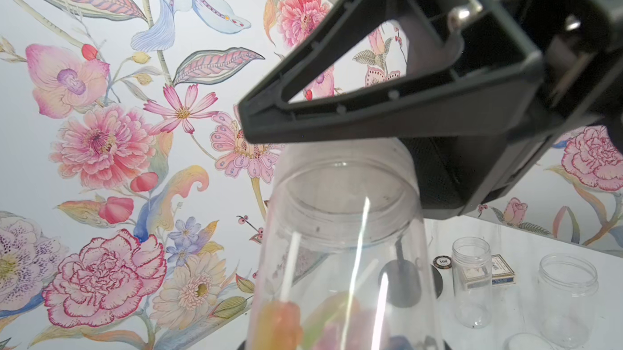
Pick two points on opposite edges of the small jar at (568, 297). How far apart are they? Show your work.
True span ≈ 11.8 cm
Edges: (568, 255), (568, 347)
Span in pixels = 347 − 255 = 92 px
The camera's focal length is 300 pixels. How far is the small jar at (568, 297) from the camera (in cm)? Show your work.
Distance = focal length × true span ÷ span in pixels = 300 × 11.8 ÷ 92 = 38.5 cm
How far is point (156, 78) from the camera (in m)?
0.470
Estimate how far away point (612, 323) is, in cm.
42.6
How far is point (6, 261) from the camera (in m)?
0.392
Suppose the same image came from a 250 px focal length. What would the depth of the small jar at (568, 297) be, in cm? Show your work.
Distance = focal length × true span ÷ span in pixels = 250 × 11.8 ÷ 92 = 32.1 cm
